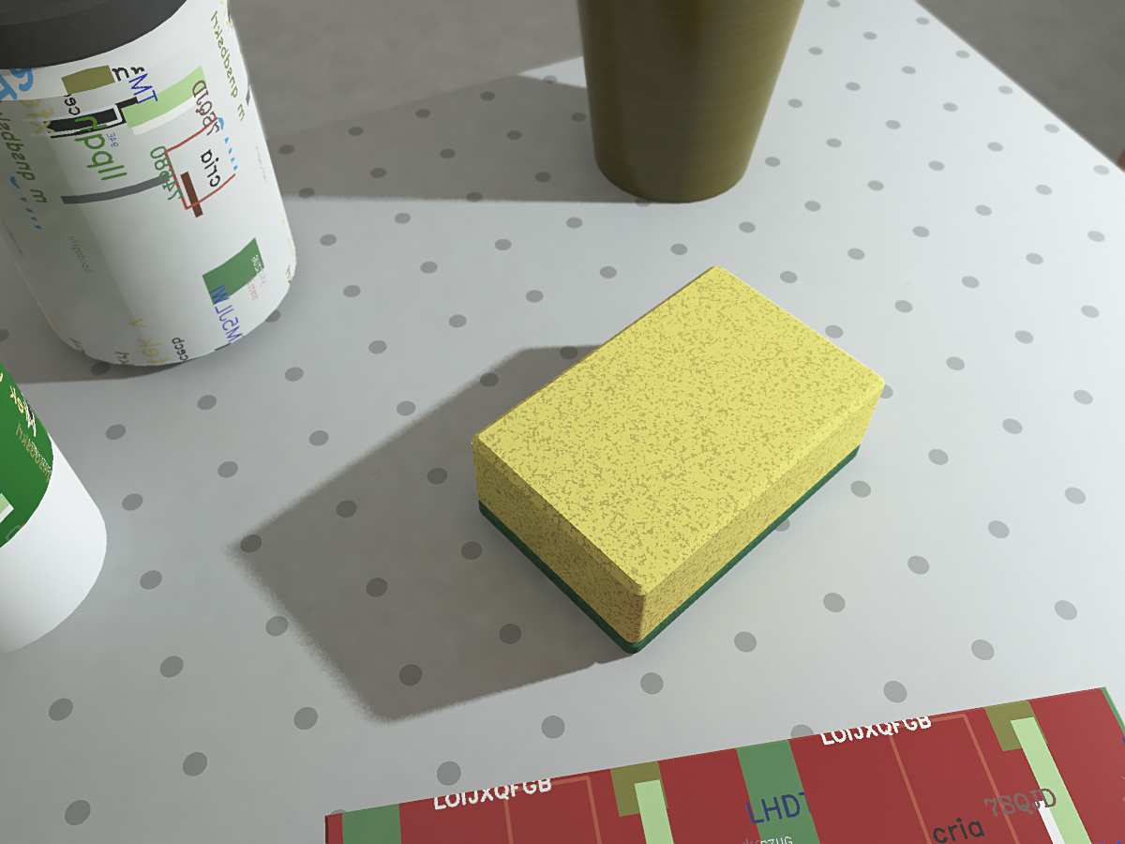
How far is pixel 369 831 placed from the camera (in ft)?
0.702

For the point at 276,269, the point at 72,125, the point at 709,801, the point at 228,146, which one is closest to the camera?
the point at 709,801

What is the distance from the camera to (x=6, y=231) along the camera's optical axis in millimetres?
297

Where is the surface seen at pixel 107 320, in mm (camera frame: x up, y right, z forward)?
(31, -141, 315)

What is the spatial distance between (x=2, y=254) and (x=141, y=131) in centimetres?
13.9

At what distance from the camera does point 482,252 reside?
374 mm

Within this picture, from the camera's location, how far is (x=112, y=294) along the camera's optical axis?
30.7 centimetres

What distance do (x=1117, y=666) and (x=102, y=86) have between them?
30.6cm

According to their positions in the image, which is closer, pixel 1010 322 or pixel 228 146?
pixel 228 146

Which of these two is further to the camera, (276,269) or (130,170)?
(276,269)

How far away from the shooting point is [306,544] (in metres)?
0.299

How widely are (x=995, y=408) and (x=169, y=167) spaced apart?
0.858ft

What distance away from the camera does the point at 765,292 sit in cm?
36.2

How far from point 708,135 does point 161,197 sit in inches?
7.26

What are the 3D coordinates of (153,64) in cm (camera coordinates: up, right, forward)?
(9.1, -10.5, 26.1)

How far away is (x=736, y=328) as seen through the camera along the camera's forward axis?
0.301m

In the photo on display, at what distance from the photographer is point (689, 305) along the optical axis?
0.307 meters
